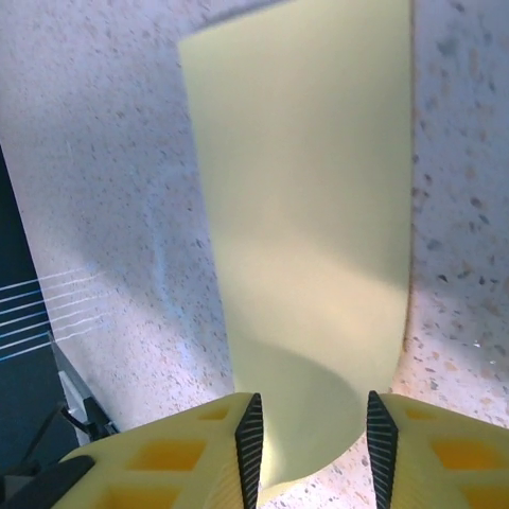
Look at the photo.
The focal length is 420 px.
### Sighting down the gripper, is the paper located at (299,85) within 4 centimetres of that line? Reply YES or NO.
NO.

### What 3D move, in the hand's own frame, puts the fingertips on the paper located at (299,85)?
Left: 0.4 centimetres, then up: 6.4 centimetres, then forward: 6.1 centimetres.

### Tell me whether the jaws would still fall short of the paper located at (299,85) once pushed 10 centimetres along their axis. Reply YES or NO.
NO.

